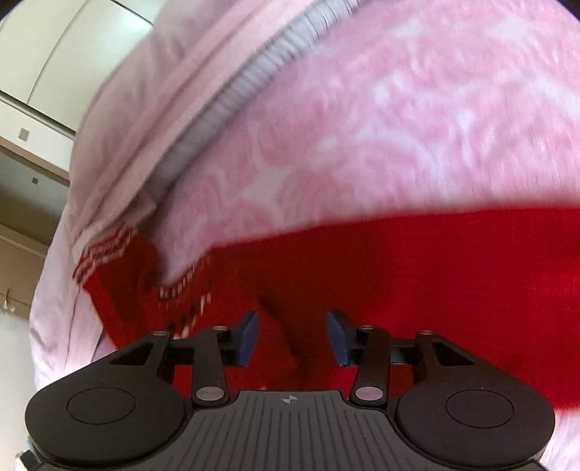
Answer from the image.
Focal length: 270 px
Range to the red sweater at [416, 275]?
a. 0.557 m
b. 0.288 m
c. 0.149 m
c
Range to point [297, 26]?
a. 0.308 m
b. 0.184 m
a
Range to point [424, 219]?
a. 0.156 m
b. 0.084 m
a
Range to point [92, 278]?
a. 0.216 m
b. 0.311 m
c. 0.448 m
b
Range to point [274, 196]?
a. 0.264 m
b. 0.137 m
a
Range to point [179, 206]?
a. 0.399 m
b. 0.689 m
a
